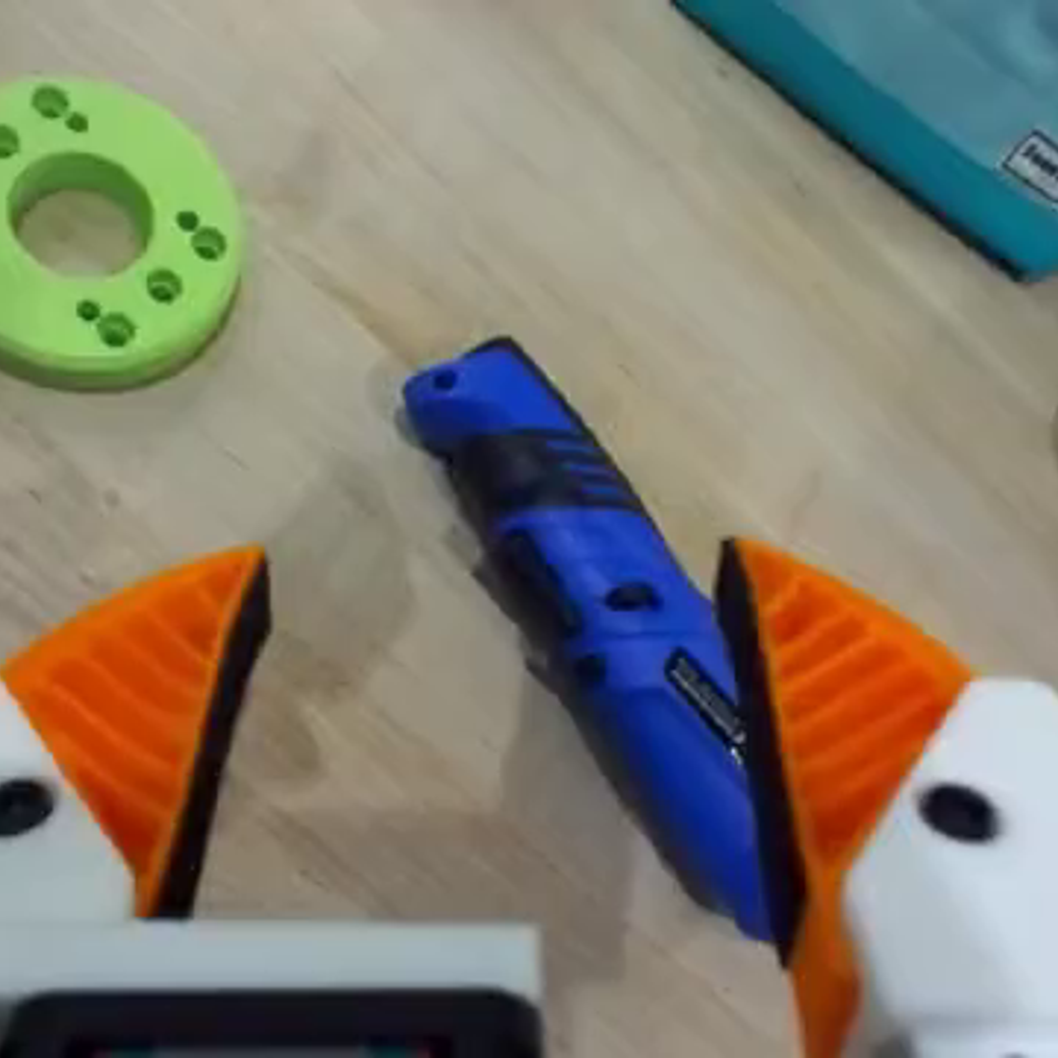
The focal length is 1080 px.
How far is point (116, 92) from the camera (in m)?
0.31
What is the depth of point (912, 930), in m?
0.13
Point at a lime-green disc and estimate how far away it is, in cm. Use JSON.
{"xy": [51, 133], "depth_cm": 29.7}
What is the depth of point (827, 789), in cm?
15.6
